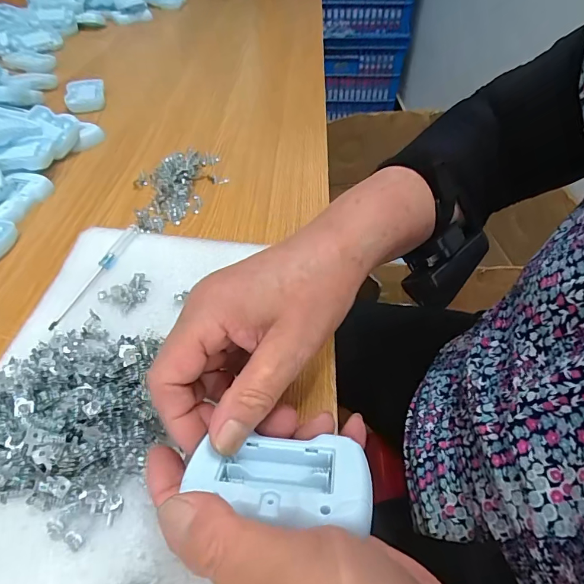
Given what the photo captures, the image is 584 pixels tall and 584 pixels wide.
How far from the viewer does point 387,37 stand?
1.898m

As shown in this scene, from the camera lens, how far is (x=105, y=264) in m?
0.365

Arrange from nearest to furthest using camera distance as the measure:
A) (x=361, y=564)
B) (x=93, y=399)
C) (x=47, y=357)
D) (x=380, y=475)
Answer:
(x=361, y=564) < (x=93, y=399) < (x=47, y=357) < (x=380, y=475)

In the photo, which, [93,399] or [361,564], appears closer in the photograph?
[361,564]

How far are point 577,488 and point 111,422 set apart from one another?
10.13 inches

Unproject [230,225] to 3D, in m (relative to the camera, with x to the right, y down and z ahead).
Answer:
(-0.064, -0.070, 0.432)

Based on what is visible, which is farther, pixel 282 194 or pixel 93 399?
pixel 282 194

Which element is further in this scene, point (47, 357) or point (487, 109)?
point (487, 109)

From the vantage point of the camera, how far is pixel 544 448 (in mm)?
230

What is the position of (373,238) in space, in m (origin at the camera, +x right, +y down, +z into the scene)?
(0.046, -0.030, 0.233)

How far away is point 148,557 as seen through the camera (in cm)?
21.8

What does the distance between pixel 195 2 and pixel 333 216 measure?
976 millimetres

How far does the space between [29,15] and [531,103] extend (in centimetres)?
95.7

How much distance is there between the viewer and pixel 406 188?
0.264m

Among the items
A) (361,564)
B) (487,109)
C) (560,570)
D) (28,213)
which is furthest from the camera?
(28,213)

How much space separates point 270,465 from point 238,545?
0.194 ft

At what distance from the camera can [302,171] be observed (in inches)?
19.97

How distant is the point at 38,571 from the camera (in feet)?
0.703

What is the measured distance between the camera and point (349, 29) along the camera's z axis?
5.865 ft

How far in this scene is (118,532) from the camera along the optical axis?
22.7 cm

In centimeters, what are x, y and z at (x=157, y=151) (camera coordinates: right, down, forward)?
(-19.0, -19.8, 58.5)

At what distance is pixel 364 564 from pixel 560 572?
13.4 centimetres
